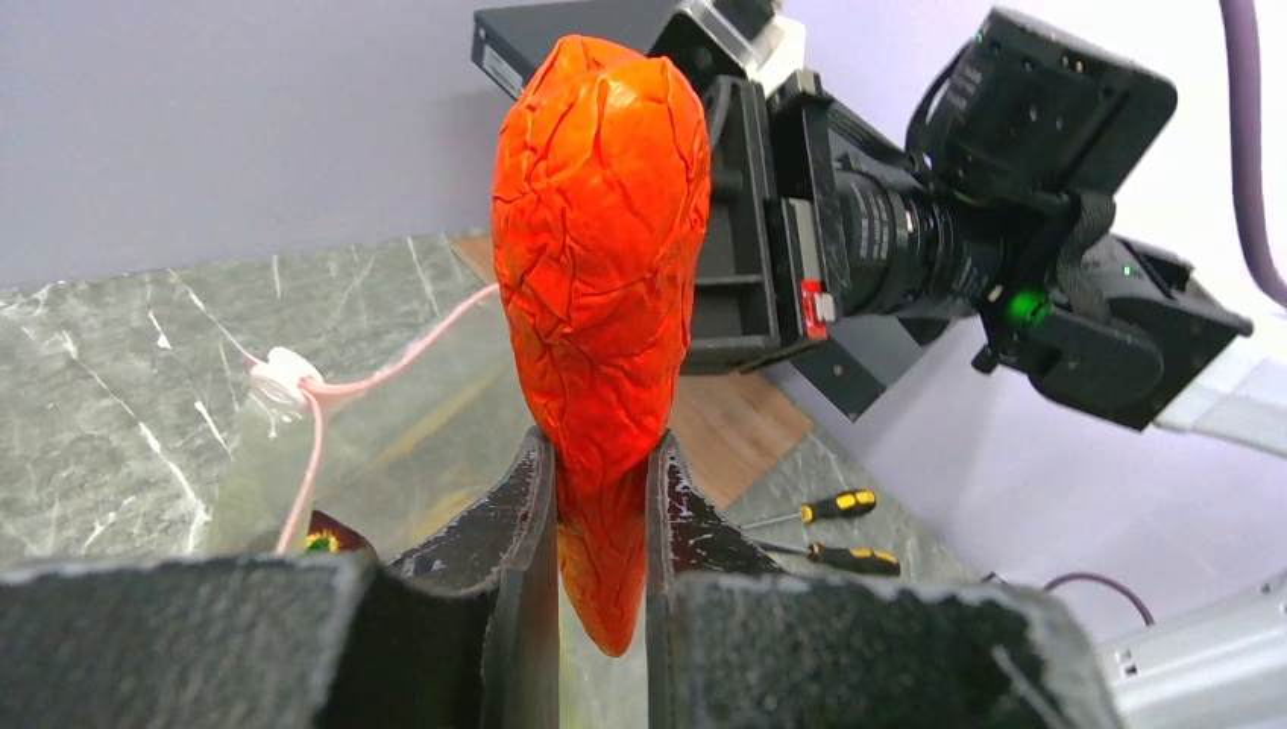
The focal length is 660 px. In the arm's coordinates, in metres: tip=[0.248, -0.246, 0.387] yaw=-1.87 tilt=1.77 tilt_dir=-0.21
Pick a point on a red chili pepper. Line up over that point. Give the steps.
Red chili pepper: at (601, 189)
Where the gripper would land: below the picture
Offset right in the picture ≈ -0.027 m
Offset up in the picture ≈ -0.020 m (measured in the arm's xy plane; from this camera angle, the point appears above the landing spot)
Picture right, in the arm's axes = (cos(yaw), sin(yaw)) = (cos(-1.87), sin(-1.87)) = (-0.295, -0.956)
Picture up, in the arm's axes = (-sin(yaw), cos(yaw)) = (0.956, -0.295)
Move = offset right × picture right + offset up × picture up = -0.027 × (-0.295, -0.956) + (-0.020) × (0.956, -0.295) = (-0.011, 0.032) m
Target = tip + move = (0.248, -0.246) + (-0.011, 0.032) = (0.237, -0.214) m
Length of the move = √((-0.011)² + 0.032²) = 0.034 m
Already lined up (within 0.02 m)? 0.034 ≥ 0.02, so no
